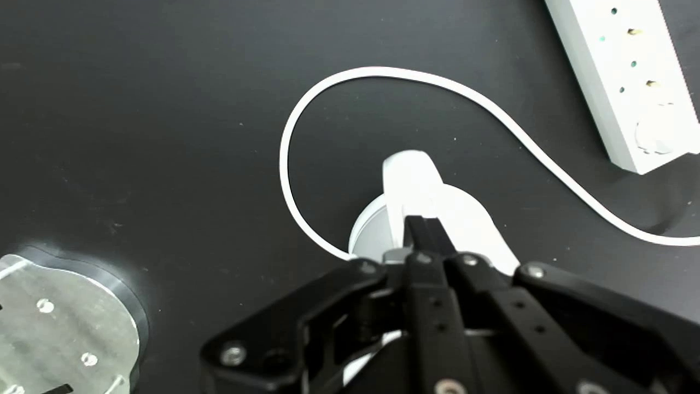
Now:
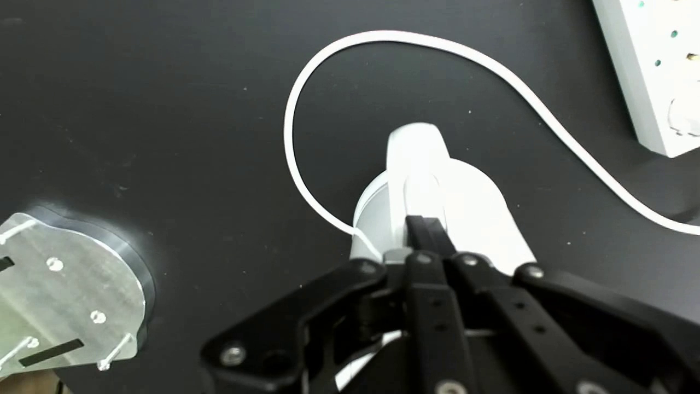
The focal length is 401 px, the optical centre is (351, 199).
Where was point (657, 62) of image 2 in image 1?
[621, 89]
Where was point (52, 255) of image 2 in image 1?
[43, 297]
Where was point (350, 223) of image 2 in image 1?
[345, 250]
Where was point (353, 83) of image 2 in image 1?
[345, 116]
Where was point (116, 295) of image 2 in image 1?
[109, 335]
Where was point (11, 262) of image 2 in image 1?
[0, 307]
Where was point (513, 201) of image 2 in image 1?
[500, 222]
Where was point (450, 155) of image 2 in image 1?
[442, 179]
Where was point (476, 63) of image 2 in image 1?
[459, 94]
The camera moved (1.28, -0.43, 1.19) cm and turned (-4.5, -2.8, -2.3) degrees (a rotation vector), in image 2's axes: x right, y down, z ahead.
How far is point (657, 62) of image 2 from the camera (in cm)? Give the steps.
In image 1: (621, 89)
Lens distortion: small
With the camera's turn undone = (621, 89) rotated by (4.5, 2.8, 2.3) degrees = (663, 62)
Parallax in x = 663 - 657 = 6 px, too small to triangulate
Depth by eye ≈ 27.3 cm
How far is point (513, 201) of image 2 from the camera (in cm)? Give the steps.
In image 1: (500, 222)
Lens distortion: small
With the camera's turn undone = (500, 222) rotated by (4.5, 2.8, 2.3) degrees = (522, 197)
Parallax in x = 522 - 513 = 9 px, too small to triangulate
Depth by eye ≈ 34.6 cm
